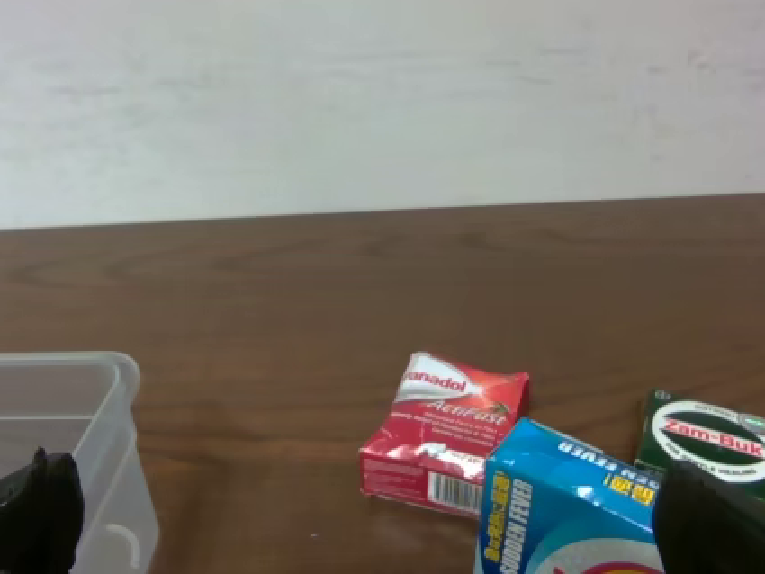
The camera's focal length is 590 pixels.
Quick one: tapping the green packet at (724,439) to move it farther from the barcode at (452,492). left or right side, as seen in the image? left
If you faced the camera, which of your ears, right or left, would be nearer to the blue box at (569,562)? left
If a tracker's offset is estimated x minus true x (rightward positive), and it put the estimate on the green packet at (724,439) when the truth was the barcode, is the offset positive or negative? positive
